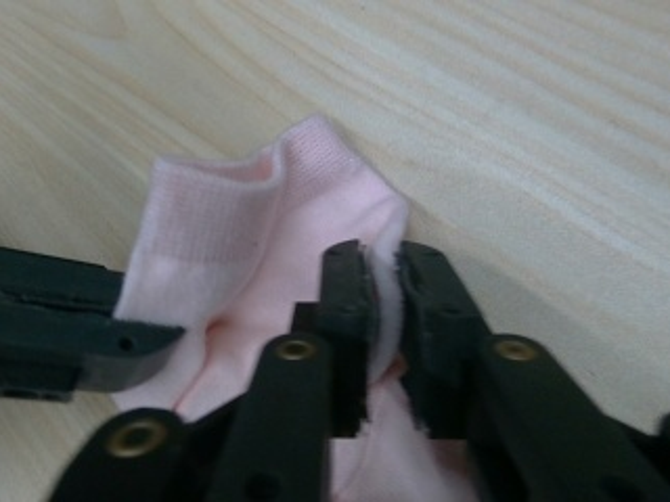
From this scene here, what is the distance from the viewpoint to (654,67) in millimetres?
117

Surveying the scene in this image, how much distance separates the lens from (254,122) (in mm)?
144

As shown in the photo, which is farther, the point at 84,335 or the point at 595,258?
the point at 595,258

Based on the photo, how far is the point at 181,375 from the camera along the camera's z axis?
95 mm

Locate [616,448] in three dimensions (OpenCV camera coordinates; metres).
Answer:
(0.030, 0.021, 0.047)

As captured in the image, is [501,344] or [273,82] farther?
[273,82]

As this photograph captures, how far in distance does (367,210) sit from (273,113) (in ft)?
0.188

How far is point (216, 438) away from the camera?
2.40 inches

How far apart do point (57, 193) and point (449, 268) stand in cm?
13.9

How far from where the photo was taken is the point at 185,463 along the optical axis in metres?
0.054

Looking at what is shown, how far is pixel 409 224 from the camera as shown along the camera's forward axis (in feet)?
0.396

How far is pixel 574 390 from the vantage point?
5.7 centimetres

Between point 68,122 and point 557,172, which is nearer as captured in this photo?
point 557,172

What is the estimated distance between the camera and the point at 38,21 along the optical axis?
0.181 meters

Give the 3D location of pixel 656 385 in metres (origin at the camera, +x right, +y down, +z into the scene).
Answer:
(0.072, 0.030, 0.101)

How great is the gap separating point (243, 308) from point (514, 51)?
0.338ft

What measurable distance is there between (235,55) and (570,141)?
0.107 metres

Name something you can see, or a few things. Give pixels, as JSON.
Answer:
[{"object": "held sock", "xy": [243, 233]}]
